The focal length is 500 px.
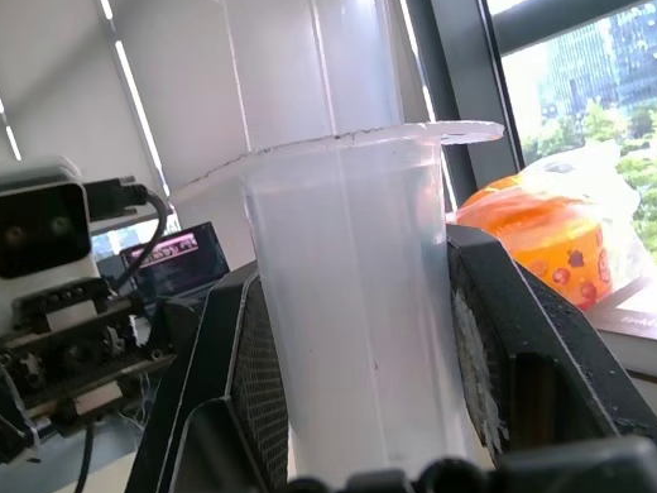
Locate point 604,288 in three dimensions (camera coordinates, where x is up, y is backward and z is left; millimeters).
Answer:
(-36, -430, -235)

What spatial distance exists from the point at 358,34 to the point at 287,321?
50 millimetres

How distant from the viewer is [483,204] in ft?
1.47

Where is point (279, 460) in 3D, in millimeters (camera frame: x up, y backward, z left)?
(-33, -78, 8)

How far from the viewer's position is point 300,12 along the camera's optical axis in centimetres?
8.2

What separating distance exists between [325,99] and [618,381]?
0.06 meters

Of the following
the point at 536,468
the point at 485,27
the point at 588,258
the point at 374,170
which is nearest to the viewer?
the point at 536,468

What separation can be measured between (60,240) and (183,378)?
0.552 ft

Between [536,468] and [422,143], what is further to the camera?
[422,143]

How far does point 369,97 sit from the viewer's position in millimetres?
84

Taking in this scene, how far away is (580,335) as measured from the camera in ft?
0.21

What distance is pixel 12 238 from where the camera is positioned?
192 millimetres

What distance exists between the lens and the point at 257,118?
8.4 cm

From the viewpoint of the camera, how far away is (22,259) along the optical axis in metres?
0.20

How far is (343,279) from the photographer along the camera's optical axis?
0.262ft

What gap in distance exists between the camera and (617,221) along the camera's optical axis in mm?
429

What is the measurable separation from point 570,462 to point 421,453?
37 mm

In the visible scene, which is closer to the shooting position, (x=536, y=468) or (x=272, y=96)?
(x=536, y=468)

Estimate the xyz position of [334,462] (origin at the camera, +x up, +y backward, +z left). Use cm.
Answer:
(-3.8, -8.7, -0.1)

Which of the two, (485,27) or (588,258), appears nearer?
(588,258)

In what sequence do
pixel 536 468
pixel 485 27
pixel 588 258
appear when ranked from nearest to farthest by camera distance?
pixel 536 468 → pixel 588 258 → pixel 485 27
